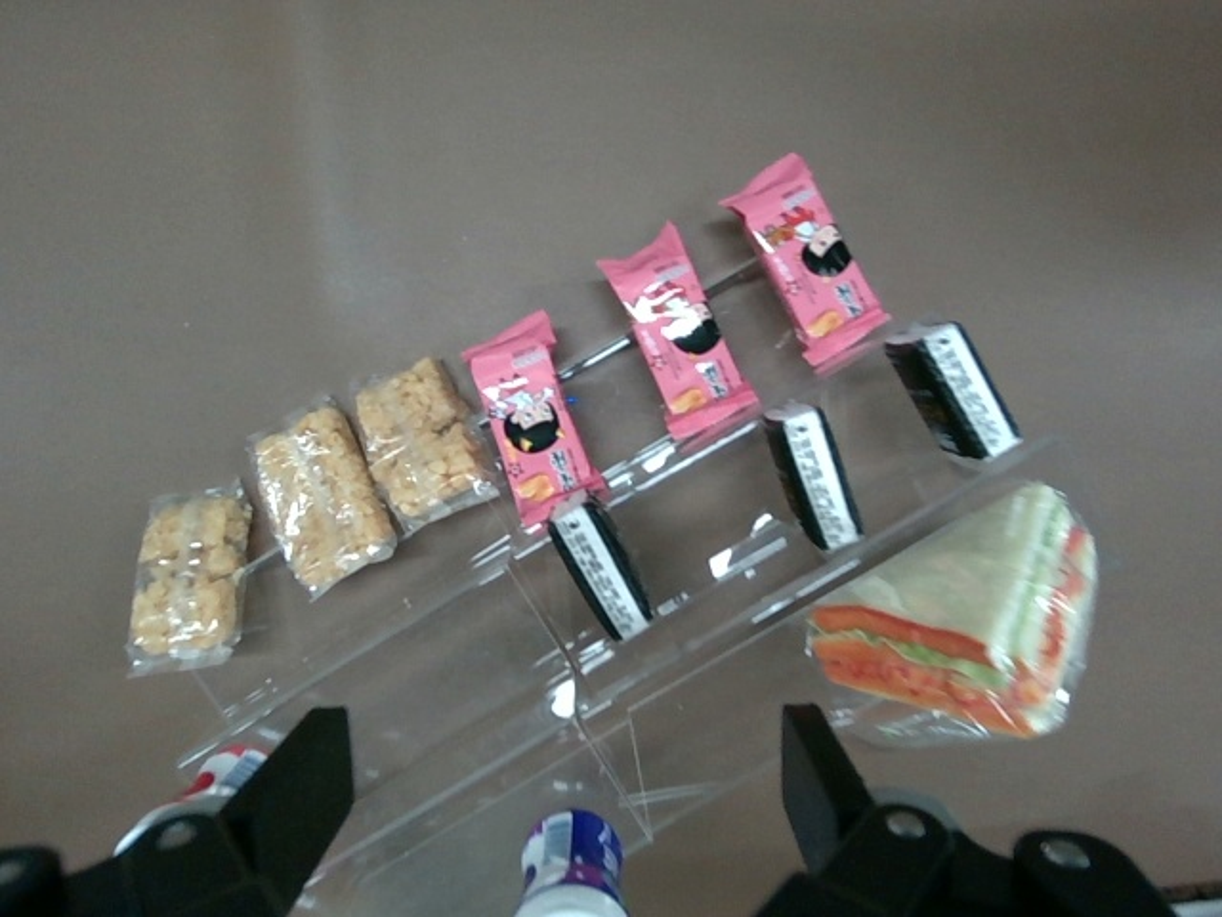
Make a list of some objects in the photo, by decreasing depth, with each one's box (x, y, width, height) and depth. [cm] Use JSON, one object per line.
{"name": "pink snack packet", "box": [598, 224, 160, 215], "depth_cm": 45.1}
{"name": "pink snack packet", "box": [462, 311, 143, 216], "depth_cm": 45.1}
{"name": "pink snack packet", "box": [720, 153, 170, 216], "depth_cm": 44.8}
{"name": "black white small package", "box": [884, 323, 138, 137], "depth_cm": 38.0}
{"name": "black white small package", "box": [764, 403, 99, 149], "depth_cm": 37.8}
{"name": "black white small package", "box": [548, 495, 105, 145], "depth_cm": 37.7}
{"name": "blue white bottle", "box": [516, 810, 112, 107], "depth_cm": 33.6}
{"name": "wrapped sandwich", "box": [808, 483, 288, 253], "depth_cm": 28.4}

